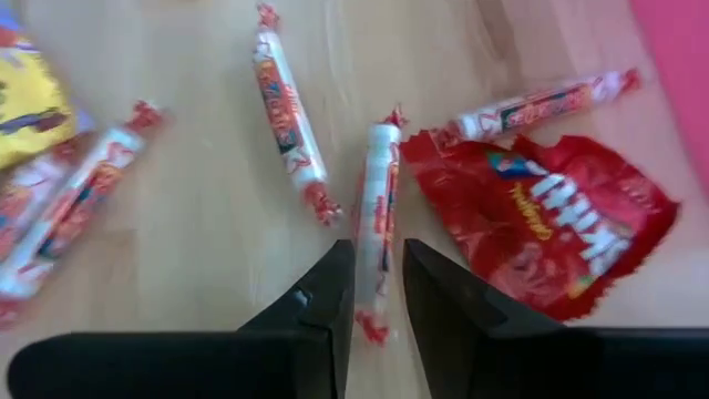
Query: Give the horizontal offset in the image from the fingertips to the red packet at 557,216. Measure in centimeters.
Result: right: 5.2
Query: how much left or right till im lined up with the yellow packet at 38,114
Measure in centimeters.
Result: left: 12.0
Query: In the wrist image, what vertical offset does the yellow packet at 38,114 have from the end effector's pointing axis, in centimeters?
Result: up: 3.9
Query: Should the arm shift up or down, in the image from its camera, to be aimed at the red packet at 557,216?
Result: up
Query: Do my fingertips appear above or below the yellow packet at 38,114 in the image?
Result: below
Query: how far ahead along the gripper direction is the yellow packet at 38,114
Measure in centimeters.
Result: 3.0
